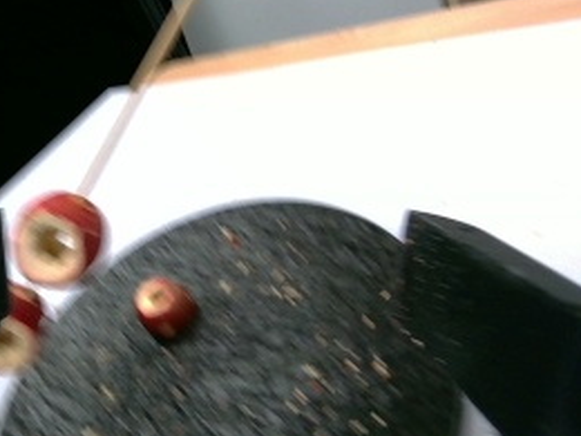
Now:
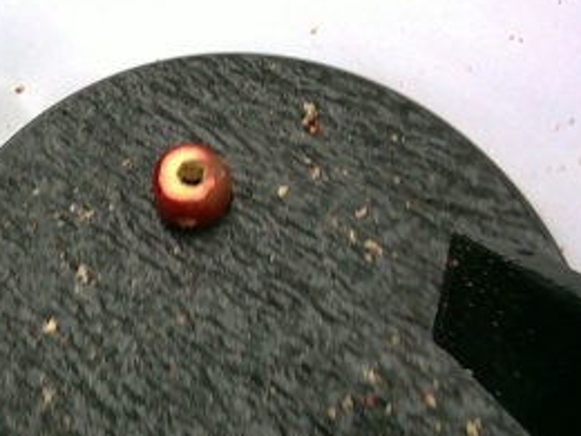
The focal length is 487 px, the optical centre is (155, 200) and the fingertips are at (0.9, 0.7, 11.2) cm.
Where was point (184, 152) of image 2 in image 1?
[151, 287]
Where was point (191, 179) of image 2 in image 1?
[158, 301]
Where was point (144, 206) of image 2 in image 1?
[142, 336]
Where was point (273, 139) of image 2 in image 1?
[213, 261]
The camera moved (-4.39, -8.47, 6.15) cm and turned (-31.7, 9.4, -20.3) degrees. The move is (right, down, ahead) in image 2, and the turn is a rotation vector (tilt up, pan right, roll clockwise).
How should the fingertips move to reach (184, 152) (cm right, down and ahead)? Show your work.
Match in image 1: (151, 287)
Lens distortion: small
Corrected for the turn = (151, 287) rotated by (31.7, -9.4, 20.3) degrees = (86, -11)
Parallax in y = -11 - 152 = -163 px
Pixels from centre = -11 - 200 = -211 px
Depth = (focal length * move down - pixels from centre * move ahead) / parallax = (487 * (-8.47) - (-211) * 6.15) / (-163) = (-4124.89 - (-1297.65)) / (-163) = -2827.24 / (-163) = 17.3 cm
Right of the camera = (x - centre x) * depth / focal length = (184 - 155) * 17.3 / 487 = 1.0 cm
Down from the camera = (y - centre y) * depth / focal length = (152 - 200) * 17.3 / 487 = -1.7 cm
Offset = (right, down, depth) - fingertips = (1.0, -1.7, 17.3) - (0.9, 0.7, 11.2) = (0.1, -2.4, 6.1) cm
Would closing now pinch that exact spot? no
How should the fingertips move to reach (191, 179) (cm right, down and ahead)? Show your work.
Match in image 1: (158, 301)
Lens distortion: small
Corrected for the turn = (158, 301) rotated by (31.7, -9.4, 20.3) degrees = (88, 7)
Parallax in y = 7 - 179 = -172 px
Pixels from centre = 7 - 200 = -193 px
Depth = (focal length * move down - pixels from centre * move ahead) / parallax = (487 * (-8.47) - (-193) * 6.15) / (-172) = (-4124.89 - (-1186.95)) / (-172) = -2937.94 / (-172) = 17.1 cm
Right of the camera = (x - centre x) * depth / focal length = (191 - 155) * 17.1 / 487 = 1.3 cm
Down from the camera = (y - centre y) * depth / focal length = (179 - 200) * 17.1 / 487 = -0.7 cm
Offset = (right, down, depth) - fingertips = (1.3, -0.7, 17.1) - (0.9, 0.7, 11.2) = (0.4, -1.4, 5.9) cm
Would closing now pinch that exact spot? no
